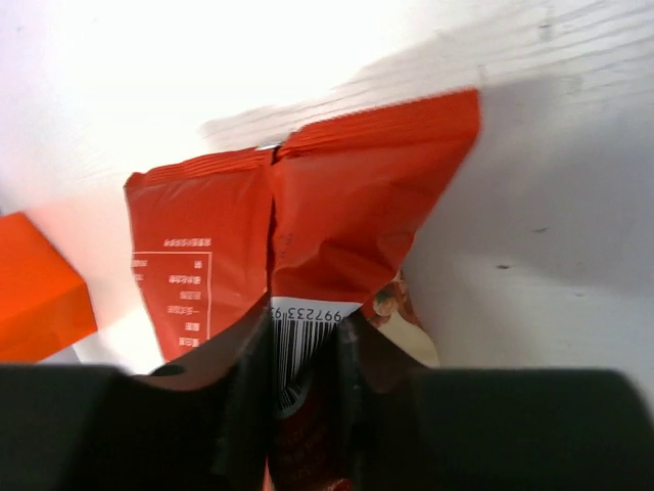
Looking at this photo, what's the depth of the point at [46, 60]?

Depth: 0.360m.

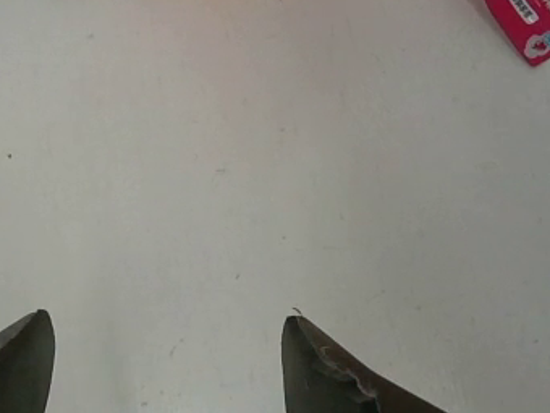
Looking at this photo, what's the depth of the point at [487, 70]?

Depth: 0.392m.

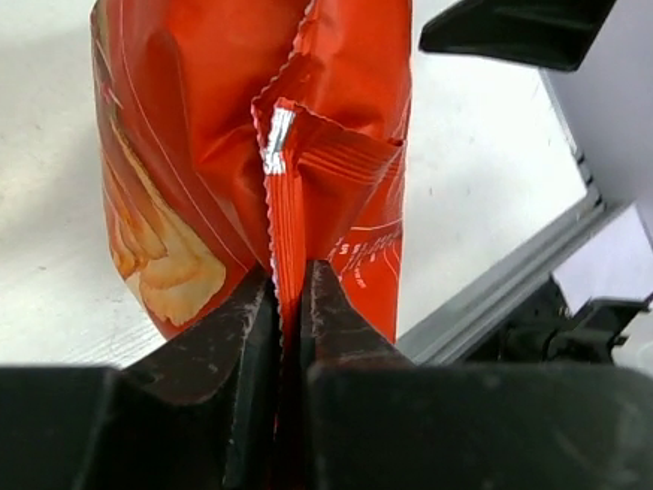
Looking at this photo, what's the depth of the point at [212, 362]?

Depth: 0.083m.

